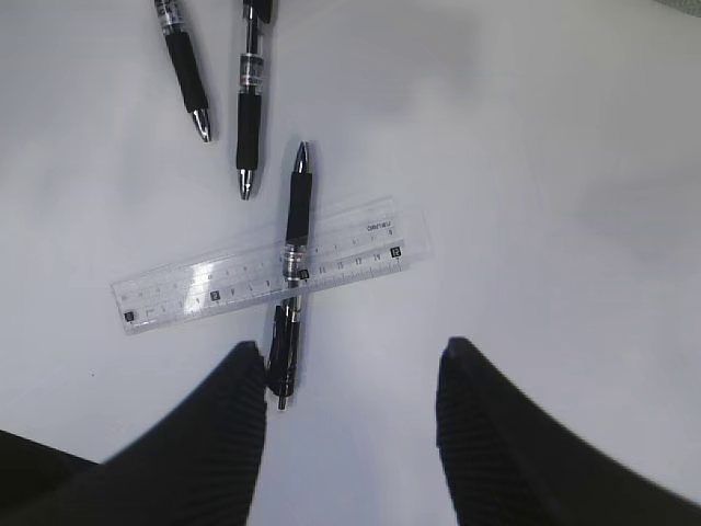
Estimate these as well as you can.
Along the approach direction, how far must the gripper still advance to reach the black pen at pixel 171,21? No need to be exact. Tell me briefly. Looks like 189 mm.
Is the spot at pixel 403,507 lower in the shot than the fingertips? Yes.
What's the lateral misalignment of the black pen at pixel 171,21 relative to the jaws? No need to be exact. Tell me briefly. Best guess: 82 mm to the left.
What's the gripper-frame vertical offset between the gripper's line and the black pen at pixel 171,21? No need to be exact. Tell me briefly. Should be 62 mm up.
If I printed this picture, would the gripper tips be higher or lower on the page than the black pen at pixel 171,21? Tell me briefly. In the picture, the gripper tips appear lower than the black pen at pixel 171,21.
